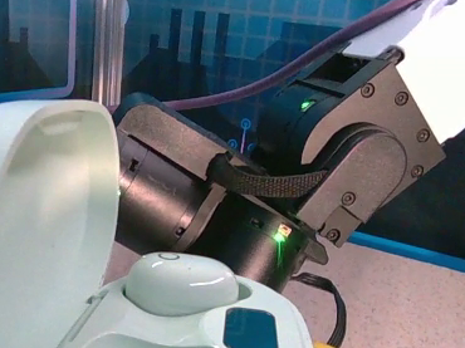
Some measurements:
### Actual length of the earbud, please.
0.8 inches

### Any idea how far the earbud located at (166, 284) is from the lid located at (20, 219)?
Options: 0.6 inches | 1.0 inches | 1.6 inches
1.0 inches

